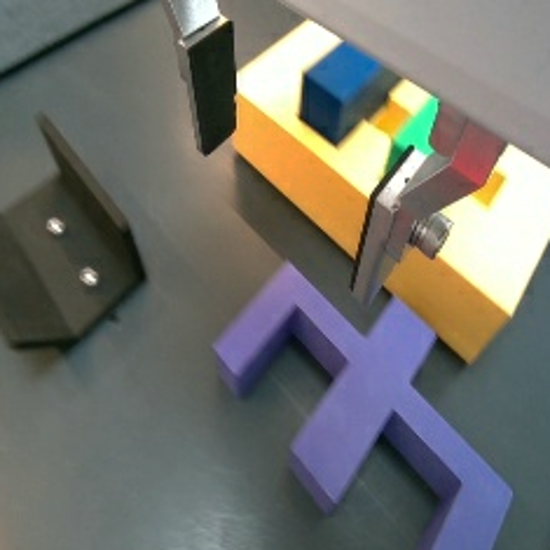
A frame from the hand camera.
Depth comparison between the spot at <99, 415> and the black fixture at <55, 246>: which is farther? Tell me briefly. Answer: The black fixture at <55, 246> is further away.
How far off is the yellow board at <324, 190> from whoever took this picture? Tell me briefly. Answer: Roughly 10.6in.
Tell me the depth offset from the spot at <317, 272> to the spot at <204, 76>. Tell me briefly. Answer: My estimate is -4.6in.
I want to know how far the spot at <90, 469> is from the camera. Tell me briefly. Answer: Roughly 8.4in.
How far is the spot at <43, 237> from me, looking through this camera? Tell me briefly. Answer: The depth is 10.9in.
